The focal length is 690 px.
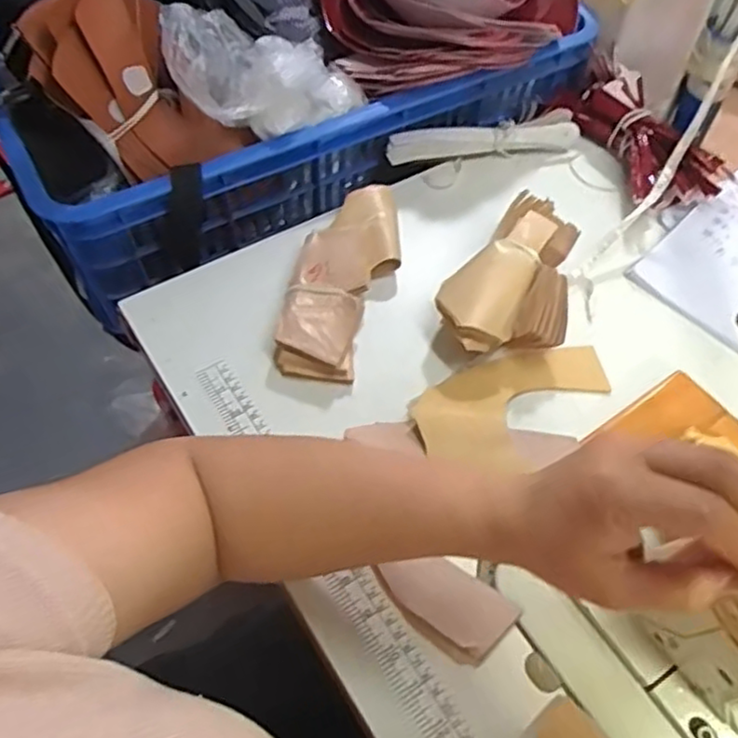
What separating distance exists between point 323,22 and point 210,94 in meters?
0.212

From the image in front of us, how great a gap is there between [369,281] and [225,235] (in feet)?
0.608

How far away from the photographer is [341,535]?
0.375 metres

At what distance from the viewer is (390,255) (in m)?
0.583

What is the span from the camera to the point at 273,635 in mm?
637

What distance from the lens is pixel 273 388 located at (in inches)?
21.05

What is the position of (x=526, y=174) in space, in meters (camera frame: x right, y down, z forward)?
(0.157, -0.194, 0.686)

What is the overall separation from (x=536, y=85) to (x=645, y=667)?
0.571m

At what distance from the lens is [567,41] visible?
691 millimetres

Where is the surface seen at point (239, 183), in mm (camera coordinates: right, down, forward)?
(-115, -166, 612)

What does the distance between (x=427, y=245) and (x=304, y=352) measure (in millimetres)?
176

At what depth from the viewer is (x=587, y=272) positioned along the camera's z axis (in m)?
0.607

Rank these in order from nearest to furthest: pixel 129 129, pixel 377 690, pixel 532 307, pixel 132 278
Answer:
pixel 377 690 < pixel 532 307 < pixel 129 129 < pixel 132 278

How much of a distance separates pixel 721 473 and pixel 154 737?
0.813ft

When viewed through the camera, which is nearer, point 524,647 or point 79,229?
point 524,647

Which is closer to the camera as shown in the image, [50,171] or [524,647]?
[524,647]

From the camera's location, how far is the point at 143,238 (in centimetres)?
60.8

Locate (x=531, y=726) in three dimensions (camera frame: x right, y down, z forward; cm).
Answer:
(9.8, 21.4, 41.1)

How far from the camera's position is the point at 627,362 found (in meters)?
0.560

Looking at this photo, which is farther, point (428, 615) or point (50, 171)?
point (50, 171)

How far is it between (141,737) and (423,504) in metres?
0.162

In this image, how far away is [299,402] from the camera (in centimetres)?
52.9

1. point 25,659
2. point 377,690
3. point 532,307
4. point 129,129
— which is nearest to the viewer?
point 25,659
